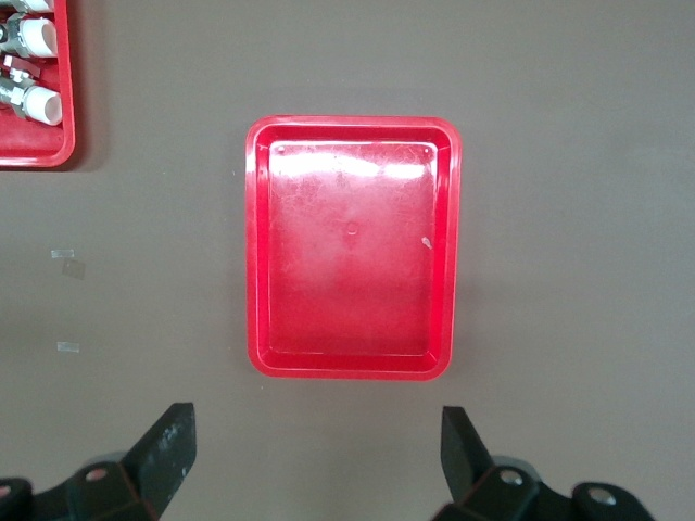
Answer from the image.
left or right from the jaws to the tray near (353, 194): right
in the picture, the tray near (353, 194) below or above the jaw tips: above
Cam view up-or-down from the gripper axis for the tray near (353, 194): up
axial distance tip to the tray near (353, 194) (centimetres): 39.7
